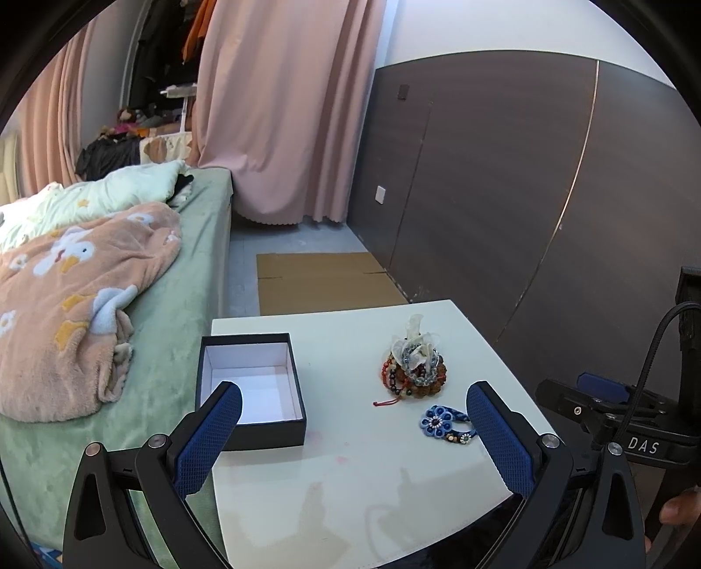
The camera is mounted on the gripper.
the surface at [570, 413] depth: 11.2 centimetres.
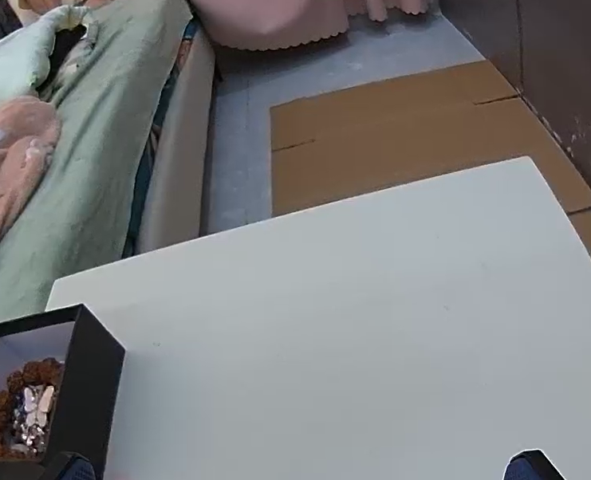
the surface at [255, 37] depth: 151.2 centimetres.
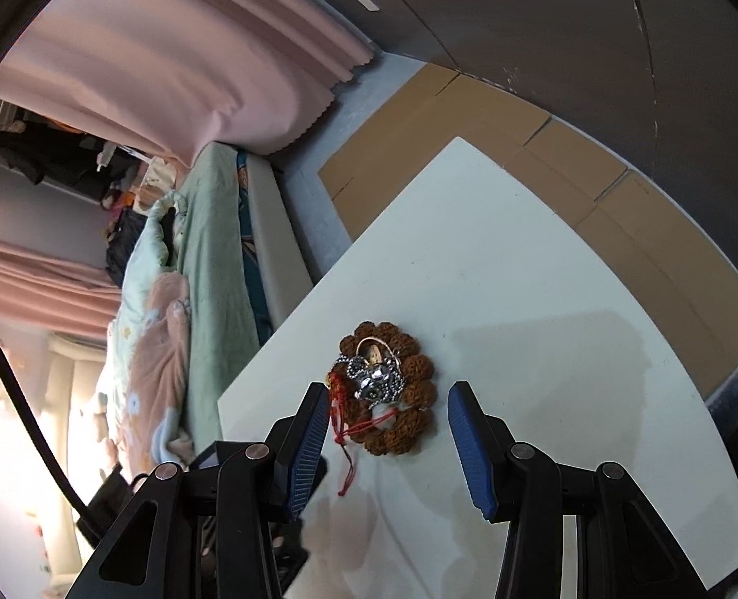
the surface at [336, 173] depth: 117.5 centimetres.
